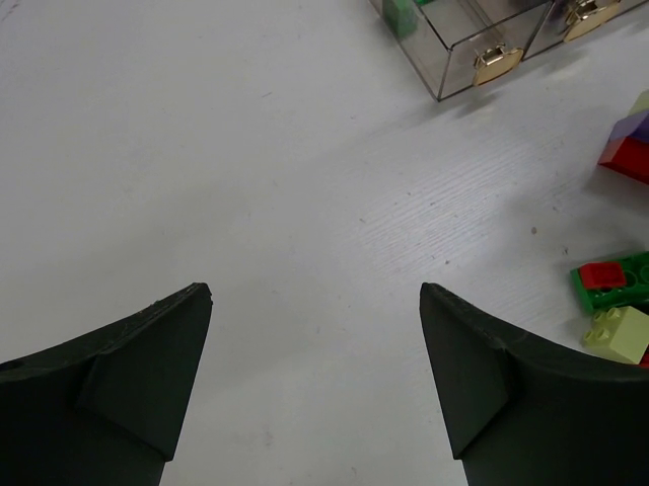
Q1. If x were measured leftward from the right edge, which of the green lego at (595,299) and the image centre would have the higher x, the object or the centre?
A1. the centre

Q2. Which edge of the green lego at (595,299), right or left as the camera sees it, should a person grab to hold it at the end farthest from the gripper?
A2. right

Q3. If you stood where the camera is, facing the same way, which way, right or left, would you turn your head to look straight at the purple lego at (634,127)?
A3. right

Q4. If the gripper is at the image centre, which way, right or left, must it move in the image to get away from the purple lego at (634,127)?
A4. left

